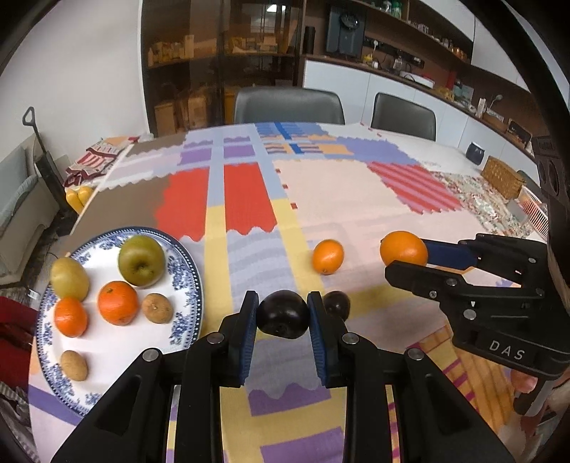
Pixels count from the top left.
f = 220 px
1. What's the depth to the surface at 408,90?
Approximately 96.5cm
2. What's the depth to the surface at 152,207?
Approximately 27.1cm
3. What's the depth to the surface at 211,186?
Approximately 31.1cm
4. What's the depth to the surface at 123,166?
Approximately 36.8cm
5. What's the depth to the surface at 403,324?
Approximately 17.6cm
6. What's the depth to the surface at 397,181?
Approximately 37.0cm
